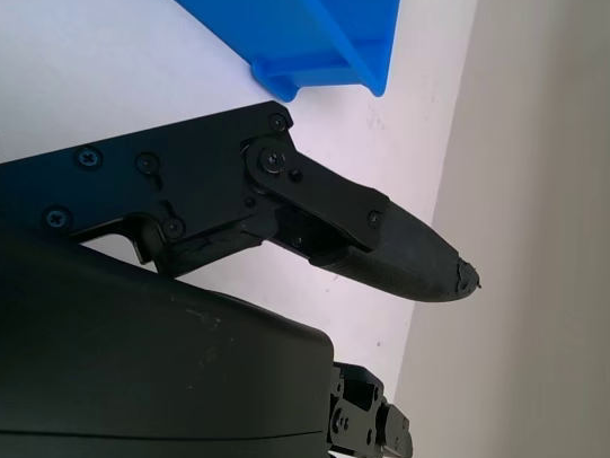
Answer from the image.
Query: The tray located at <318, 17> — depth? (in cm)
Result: Approximately 20.0 cm
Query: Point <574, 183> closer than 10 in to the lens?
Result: No
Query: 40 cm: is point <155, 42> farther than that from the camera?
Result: No
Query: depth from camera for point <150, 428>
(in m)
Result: Approximately 0.063 m
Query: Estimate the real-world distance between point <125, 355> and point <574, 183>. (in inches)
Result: Approximately 22.8 in
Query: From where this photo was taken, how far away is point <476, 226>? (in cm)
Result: Approximately 55.1 cm
